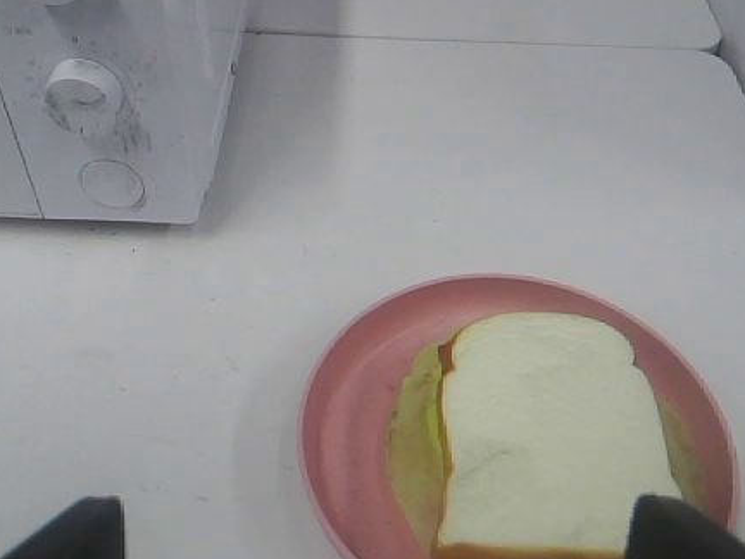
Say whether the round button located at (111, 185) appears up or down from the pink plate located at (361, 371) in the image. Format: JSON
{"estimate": "up"}
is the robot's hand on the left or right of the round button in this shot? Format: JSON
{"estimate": "right"}
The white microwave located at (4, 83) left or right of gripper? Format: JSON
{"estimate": "left"}
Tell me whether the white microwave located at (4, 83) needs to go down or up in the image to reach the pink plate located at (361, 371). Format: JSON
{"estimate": "down"}
